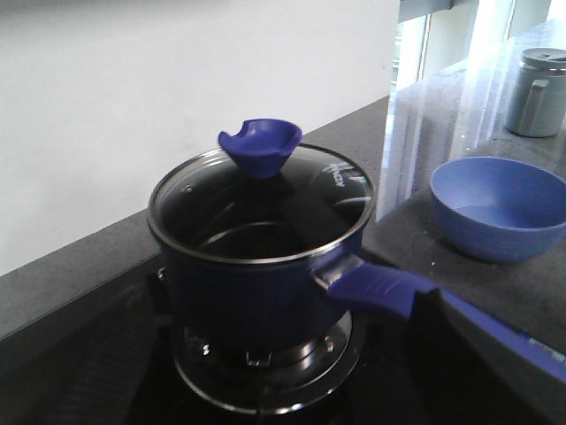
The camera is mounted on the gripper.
Q1. The pot at (x=256, y=283) is it farther from camera than the point at (x=364, y=188)? Write 1 for yes and 0 for no.
A1. 0

Q2. Looking at this photo, what's the depth of the grey lidded jar at (x=538, y=93)? (Unit: millimeters)
A2. 684 mm.

Q3. Can you tell me which is farther away, the point at (x=549, y=104) or the point at (x=82, y=328)?
A3. The point at (x=549, y=104).

